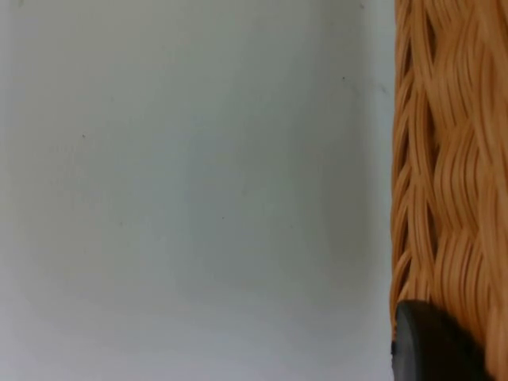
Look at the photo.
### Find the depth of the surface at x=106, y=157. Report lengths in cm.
27

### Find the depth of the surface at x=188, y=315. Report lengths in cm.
28

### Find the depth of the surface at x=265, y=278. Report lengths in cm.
30

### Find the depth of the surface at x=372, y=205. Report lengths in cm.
34

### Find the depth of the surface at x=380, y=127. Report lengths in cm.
34

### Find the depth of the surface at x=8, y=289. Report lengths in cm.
24

